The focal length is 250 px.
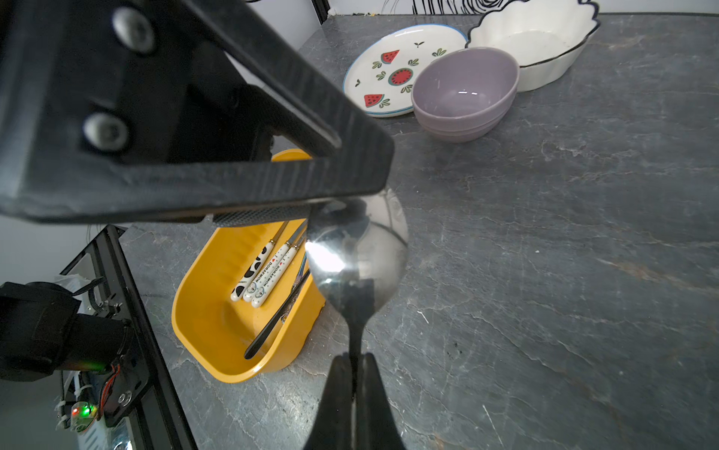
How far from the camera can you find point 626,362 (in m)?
0.187

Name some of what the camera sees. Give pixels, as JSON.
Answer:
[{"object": "spoon", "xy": [358, 249]}]

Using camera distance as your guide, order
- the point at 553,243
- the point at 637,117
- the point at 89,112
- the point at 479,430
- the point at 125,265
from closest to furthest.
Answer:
the point at 89,112, the point at 479,430, the point at 553,243, the point at 637,117, the point at 125,265

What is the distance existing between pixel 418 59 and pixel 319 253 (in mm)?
458

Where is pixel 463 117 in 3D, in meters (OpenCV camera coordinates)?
(0.118, -0.105, 0.265)

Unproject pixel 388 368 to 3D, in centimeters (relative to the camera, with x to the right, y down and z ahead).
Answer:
(3.5, 12.9, 24.0)

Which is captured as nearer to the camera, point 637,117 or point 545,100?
point 637,117

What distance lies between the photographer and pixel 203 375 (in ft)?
1.002

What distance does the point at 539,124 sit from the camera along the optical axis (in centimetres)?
30.2

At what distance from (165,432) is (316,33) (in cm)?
77.5

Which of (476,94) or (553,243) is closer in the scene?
(553,243)

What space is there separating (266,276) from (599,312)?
33.3cm

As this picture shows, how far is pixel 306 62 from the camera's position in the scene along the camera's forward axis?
2.55 inches

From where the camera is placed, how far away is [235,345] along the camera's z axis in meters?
0.296

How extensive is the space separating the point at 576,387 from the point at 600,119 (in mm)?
262

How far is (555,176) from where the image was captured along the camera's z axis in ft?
0.879

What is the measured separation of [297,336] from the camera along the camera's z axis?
0.818 feet

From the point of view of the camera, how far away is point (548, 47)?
13.31 inches
